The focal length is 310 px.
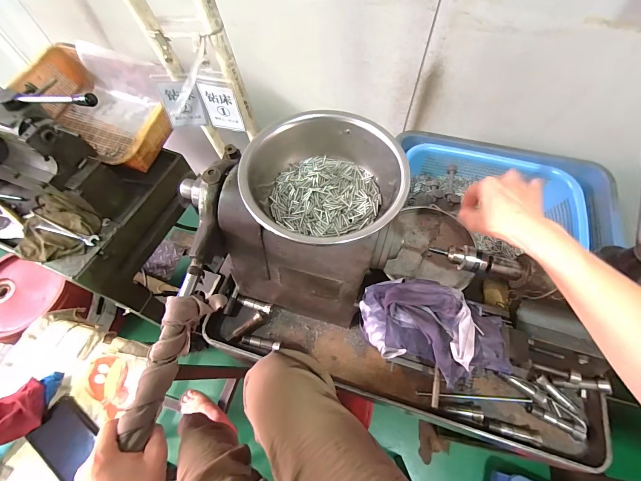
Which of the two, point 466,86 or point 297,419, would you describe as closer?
point 297,419

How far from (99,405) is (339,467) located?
17.55 inches

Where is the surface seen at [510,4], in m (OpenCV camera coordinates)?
(0.320, -0.397, 0.517)

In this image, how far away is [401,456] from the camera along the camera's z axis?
103.4 cm

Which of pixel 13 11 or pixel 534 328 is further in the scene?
pixel 13 11

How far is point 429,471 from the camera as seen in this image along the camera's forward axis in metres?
1.026

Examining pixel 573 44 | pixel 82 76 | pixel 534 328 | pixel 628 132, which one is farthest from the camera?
pixel 82 76

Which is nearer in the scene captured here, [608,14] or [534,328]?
[534,328]

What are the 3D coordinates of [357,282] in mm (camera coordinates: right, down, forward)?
(53, 60, 440)

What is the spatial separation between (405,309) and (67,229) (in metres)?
0.724

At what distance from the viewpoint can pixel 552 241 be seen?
0.301m

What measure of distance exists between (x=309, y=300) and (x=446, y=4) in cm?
57.5

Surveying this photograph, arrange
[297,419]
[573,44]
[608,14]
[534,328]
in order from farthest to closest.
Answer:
[573,44] > [608,14] > [534,328] > [297,419]

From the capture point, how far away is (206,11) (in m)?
0.382

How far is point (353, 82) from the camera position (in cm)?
72.1

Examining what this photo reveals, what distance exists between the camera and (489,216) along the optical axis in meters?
0.345

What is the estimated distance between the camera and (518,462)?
1090 mm

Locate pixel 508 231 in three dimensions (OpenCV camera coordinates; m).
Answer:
(0.201, -0.010, 0.328)

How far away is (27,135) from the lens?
49.9cm

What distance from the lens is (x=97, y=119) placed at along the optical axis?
0.816 m

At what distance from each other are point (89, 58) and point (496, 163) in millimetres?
1004

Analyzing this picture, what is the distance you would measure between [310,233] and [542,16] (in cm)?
55.8

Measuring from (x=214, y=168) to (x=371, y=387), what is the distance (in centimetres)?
44.3
